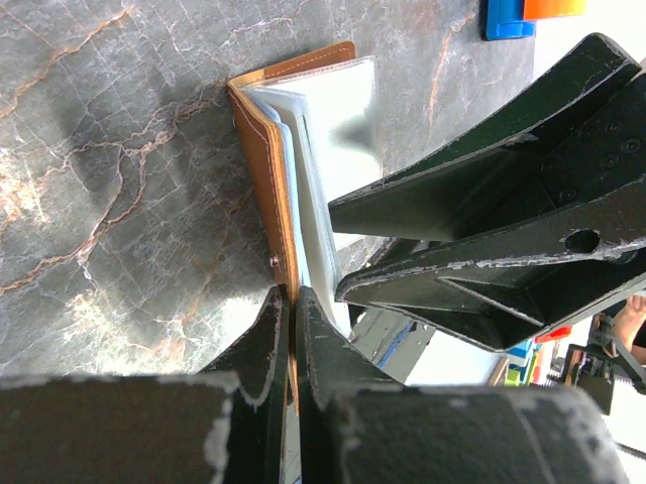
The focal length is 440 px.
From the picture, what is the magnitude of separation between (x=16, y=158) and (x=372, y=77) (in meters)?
0.201

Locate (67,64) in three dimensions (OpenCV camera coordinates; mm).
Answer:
(-75, -52, 124)

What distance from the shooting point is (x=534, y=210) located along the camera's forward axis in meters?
0.179

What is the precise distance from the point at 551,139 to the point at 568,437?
16.1 cm

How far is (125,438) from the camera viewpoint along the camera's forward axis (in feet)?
0.099

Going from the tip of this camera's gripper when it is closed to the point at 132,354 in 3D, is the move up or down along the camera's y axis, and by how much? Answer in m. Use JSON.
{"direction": "down", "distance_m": 0.023}

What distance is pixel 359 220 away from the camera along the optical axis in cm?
18.0

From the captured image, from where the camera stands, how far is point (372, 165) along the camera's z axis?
0.923ft

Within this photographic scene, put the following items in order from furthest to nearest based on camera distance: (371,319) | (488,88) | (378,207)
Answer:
(488,88) > (371,319) > (378,207)

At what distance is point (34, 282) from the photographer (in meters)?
0.127

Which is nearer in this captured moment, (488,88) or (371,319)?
(371,319)

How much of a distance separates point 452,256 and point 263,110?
82 mm

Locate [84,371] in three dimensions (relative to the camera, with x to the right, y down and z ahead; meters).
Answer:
(-0.082, 0.044, 0.145)

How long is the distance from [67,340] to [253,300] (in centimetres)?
8.9

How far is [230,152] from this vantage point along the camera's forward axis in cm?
18.2

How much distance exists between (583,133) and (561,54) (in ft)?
1.739

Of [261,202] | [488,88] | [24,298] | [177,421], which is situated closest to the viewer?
[177,421]

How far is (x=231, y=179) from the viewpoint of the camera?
0.185 meters

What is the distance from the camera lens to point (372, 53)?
0.259 m

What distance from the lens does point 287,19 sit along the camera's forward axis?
0.642ft

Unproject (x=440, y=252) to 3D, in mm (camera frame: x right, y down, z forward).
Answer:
(40, 4, 152)

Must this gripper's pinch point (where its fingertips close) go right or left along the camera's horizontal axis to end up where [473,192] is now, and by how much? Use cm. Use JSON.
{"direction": "right", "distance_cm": 7.1}

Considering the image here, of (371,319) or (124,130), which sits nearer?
(124,130)

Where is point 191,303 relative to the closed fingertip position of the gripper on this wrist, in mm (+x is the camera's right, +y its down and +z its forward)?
(-45, 6, 30)

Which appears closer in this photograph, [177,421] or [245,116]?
[177,421]

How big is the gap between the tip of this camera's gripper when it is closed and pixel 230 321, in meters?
0.063

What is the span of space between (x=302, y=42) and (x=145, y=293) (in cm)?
13.6
